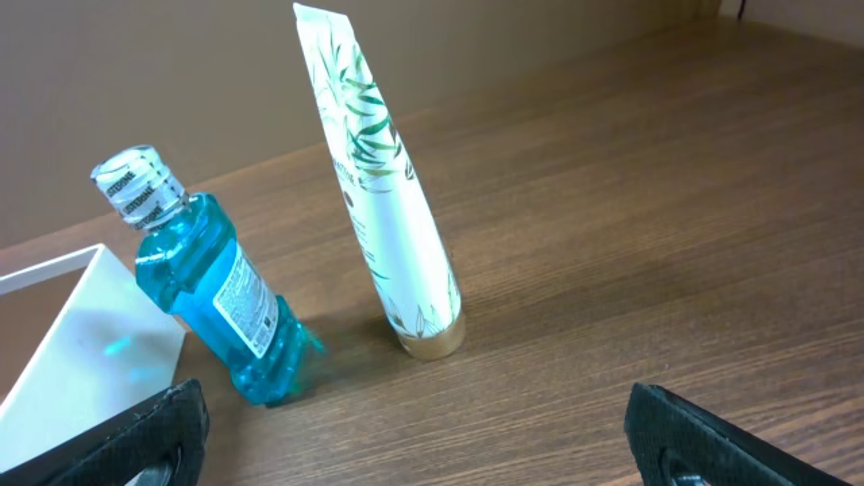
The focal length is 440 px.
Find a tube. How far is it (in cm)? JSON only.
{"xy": [382, 193], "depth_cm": 21.0}
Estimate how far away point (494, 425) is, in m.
0.25
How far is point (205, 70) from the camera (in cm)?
52.3
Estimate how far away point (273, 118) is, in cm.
57.3
